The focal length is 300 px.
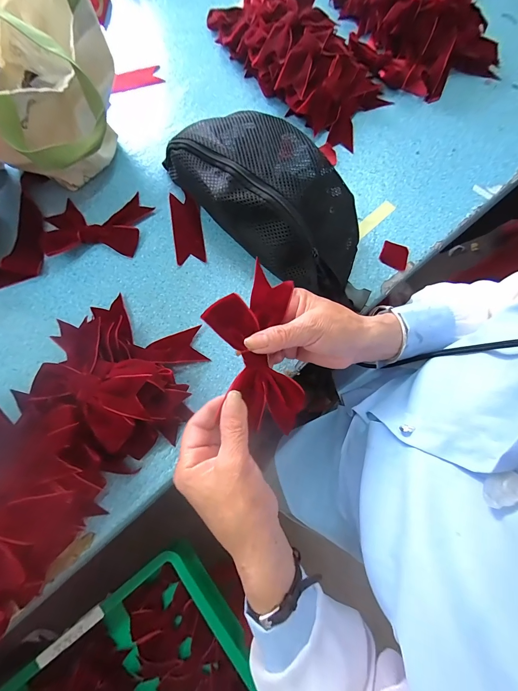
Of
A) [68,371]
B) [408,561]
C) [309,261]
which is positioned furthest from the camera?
[309,261]

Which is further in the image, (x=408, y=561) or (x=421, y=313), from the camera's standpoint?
(x=421, y=313)

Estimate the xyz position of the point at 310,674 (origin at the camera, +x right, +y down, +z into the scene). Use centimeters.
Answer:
(3.6, 22.7, 20.6)

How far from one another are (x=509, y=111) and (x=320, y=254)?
0.40m

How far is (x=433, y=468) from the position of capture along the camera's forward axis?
222 millimetres

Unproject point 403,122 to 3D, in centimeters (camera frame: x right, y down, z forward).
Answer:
(21.2, -32.6, 43.7)

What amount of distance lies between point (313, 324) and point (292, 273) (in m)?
0.11

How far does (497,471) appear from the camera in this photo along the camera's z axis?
0.18 meters

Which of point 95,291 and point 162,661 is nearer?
point 95,291

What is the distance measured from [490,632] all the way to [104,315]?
0.42 metres

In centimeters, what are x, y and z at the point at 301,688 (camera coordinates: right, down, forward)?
(2.9, 23.7, 20.6)

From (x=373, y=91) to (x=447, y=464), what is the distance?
511 mm

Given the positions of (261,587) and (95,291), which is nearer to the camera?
(261,587)

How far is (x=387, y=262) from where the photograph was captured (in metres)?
0.38

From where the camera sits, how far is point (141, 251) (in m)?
0.39

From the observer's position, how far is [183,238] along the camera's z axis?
1.298 feet

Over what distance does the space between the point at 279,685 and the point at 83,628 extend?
14.64 inches

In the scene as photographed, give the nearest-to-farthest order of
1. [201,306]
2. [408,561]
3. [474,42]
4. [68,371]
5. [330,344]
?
[408,561]
[330,344]
[68,371]
[201,306]
[474,42]

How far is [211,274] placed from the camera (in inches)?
15.10

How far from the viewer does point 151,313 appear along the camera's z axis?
0.37 metres

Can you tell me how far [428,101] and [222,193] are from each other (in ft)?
1.23

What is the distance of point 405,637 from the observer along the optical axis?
176 millimetres

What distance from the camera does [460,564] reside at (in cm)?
18.0
